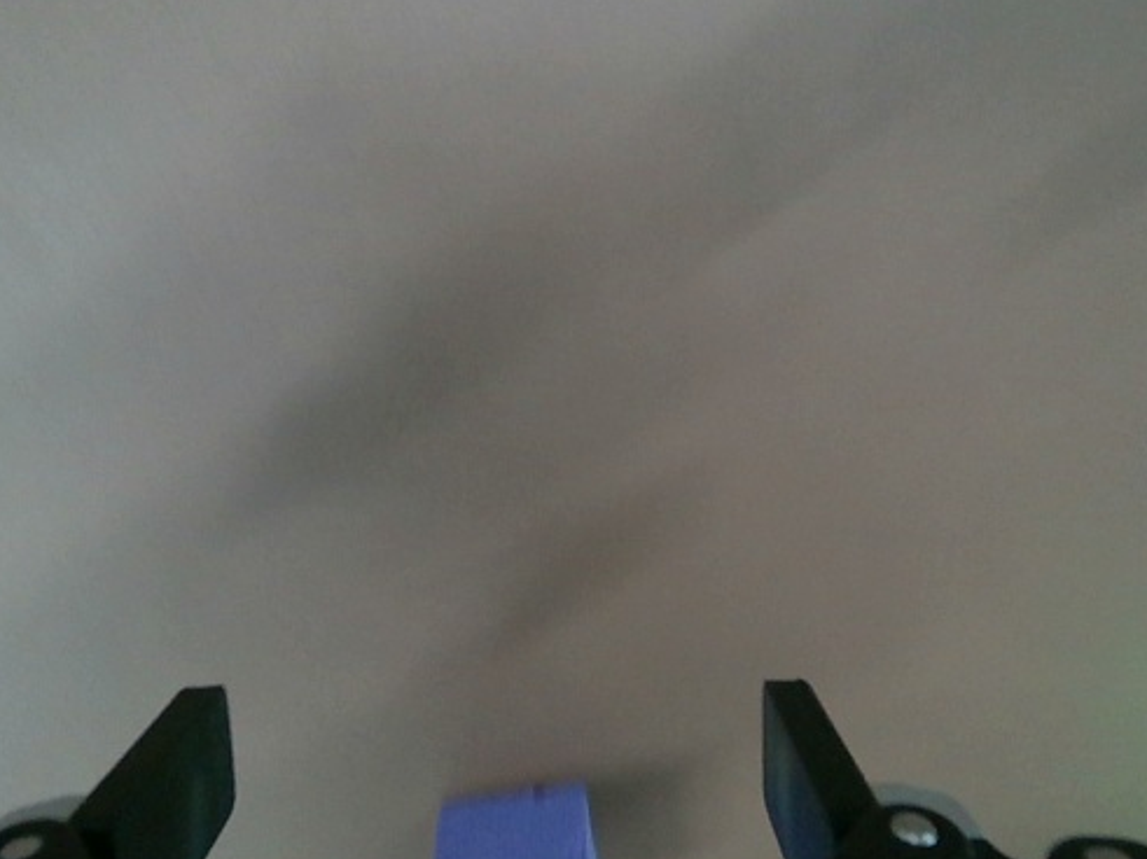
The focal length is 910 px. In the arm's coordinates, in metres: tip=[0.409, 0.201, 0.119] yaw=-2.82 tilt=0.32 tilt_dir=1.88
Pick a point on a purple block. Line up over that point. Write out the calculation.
Purple block: at (515, 853)
Spot straight below the gripper: (520, 384)
Gap right in the image ~ -0.006 m
Gap up in the image ~ -0.186 m
Image right, in the arm's axes = (cos(yaw), sin(yaw)) = (cos(-2.82), sin(-2.82)) = (-0.949, -0.316)
Image up, in the arm's axes = (-sin(yaw), cos(yaw)) = (0.316, -0.949)
Move = gap right * image right + gap up * image up = -0.006 * (-0.949, -0.316) + (-0.186) * (0.316, -0.949) = (-0.053, 0.178) m
Goal = tip + move = (0.409, 0.201) + (-0.053, 0.178) = (0.356, 0.379) m
Length of the move = sqrt((-0.053)**2 + 0.178**2) = 0.186 m
Lined up before the move (within 0.02 m)? 0.186 >= 0.02, so no
